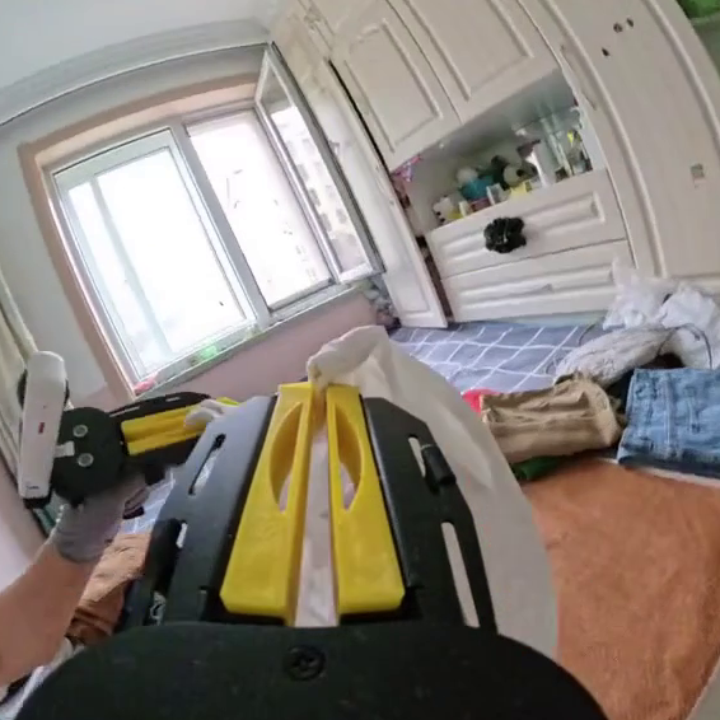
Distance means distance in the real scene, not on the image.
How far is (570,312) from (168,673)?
1584 mm

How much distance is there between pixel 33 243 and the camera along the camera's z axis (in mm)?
1366

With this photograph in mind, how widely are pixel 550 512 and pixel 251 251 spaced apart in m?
2.20

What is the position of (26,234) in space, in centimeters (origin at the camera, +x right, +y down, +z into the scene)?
(-175.2, -72.4, 133.9)

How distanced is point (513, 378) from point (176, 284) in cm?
198.2

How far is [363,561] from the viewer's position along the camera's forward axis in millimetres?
63

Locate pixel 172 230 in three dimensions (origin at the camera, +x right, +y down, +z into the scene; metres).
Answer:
(-1.191, -0.856, 2.054)

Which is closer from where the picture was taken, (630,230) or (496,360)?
(630,230)

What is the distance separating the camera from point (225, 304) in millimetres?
2216

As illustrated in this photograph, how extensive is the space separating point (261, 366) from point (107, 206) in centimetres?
147.9

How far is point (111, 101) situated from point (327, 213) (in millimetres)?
1546

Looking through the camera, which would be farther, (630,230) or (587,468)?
(630,230)

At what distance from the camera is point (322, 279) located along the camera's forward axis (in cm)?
246.7

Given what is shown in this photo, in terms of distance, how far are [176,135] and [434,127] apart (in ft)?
5.52

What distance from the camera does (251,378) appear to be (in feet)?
6.63

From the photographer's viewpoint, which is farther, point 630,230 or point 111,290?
point 111,290

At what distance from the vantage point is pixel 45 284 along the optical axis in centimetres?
140.9

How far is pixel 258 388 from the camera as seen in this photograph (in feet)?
6.76

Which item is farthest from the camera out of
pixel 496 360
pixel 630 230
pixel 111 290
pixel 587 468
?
pixel 111 290

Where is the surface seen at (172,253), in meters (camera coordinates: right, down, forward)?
(-1.183, -0.701, 2.058)

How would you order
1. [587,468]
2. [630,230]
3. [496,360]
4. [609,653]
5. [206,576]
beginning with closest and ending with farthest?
1. [206,576]
2. [609,653]
3. [587,468]
4. [630,230]
5. [496,360]

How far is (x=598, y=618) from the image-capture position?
39.7 cm

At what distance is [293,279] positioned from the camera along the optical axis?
2388 mm
